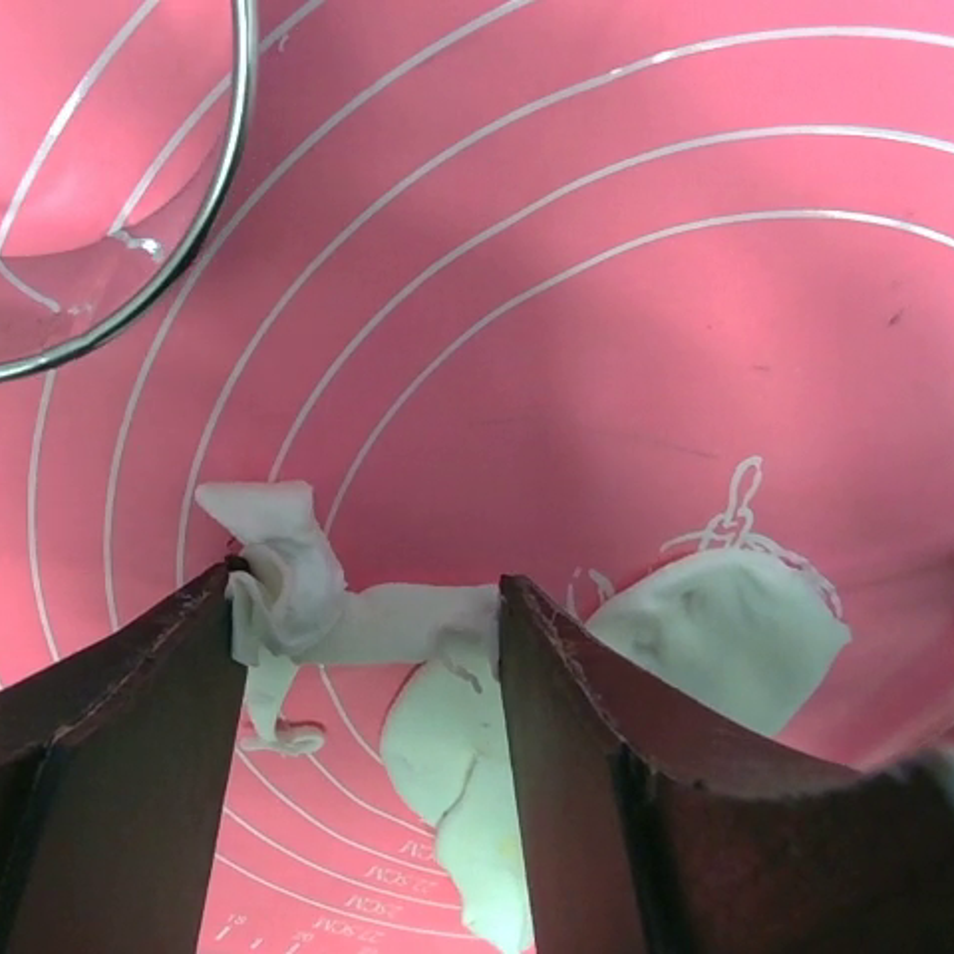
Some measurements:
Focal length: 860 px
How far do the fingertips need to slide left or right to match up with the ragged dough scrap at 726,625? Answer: Right 67 mm
